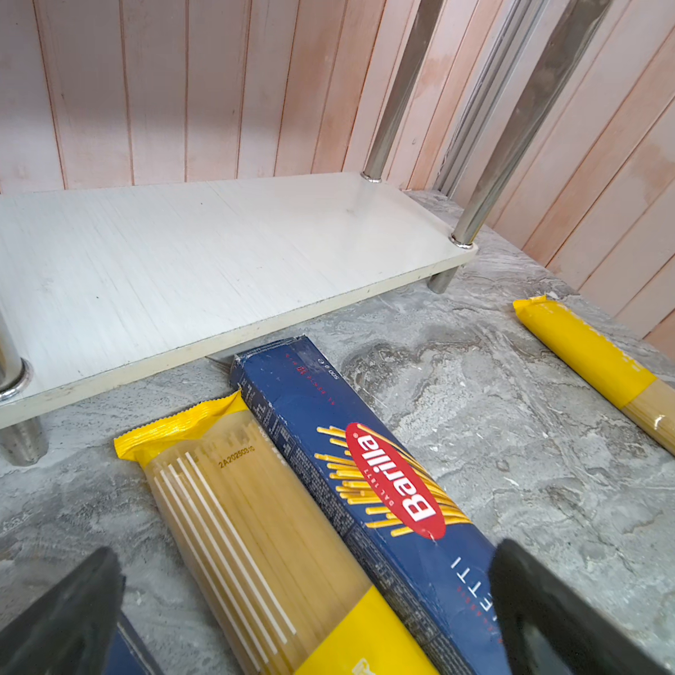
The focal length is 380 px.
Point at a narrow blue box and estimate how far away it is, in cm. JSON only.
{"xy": [422, 552], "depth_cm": 21.7}
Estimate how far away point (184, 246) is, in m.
0.31
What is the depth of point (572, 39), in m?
0.32
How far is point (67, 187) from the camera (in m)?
0.46
